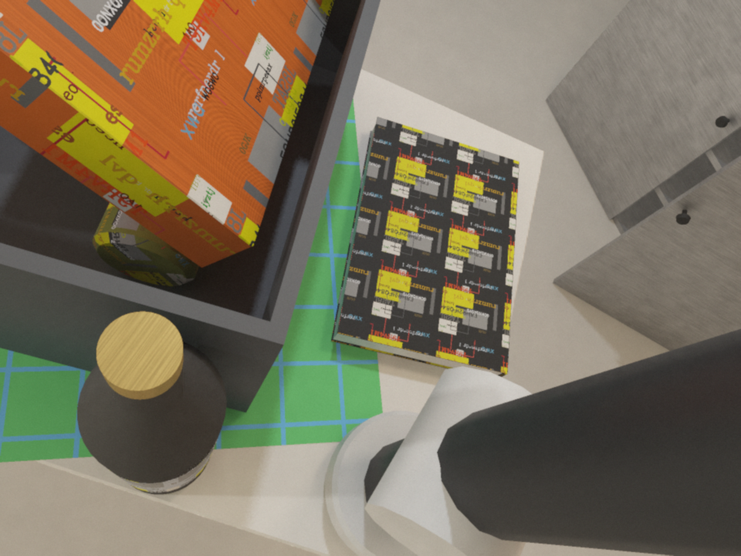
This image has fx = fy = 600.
1. Depth of the bottle seen at (x=151, y=405) from the viewer? Tell me briefly.
Depth: 9.7in.
2. The bottle seen at (x=151, y=405) from the book seen at (x=431, y=252), distance? Answer in a sentence.
That's roughly 15.3in.
3. Please report the distance between the lens and the book seen at (x=431, y=252). Answer in a sentence.
I'd estimate 23.5in.
4. Can you see whether the point at (x=414, y=82) or the point at (x=293, y=79) is farther from the camera? Answer in a sentence.
The farther one is the point at (x=414, y=82).
5. How far off is the point at (x=70, y=89) from whoever took this picture? Tell me briefly.
12.4in, roughly.
6. How much distance lies between the point at (x=293, y=79) and the point at (x=0, y=139), point to point? Tell me briefly.
Around 11.1in.
7. How far away from the viewer does the point at (x=65, y=368) sit? Tell me briefly.
Roughly 19.2in from the viewpoint.
